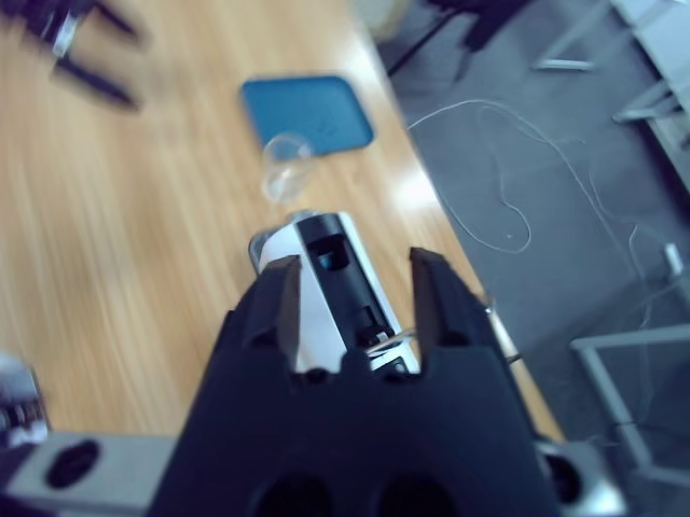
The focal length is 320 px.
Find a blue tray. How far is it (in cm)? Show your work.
Position in the image: (319, 108)
Edges: (252, 119), (364, 112)
Span in the image = √((364 - 252)² + (119 - 112)²) = 112 px
Real span ≈ 23.0 cm
Depth = focal length · real span / span in the image = 320 · 23.0 / 112 = 65.7 cm
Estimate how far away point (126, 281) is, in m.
0.436
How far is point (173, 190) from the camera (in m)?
0.493
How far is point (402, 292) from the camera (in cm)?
58.1
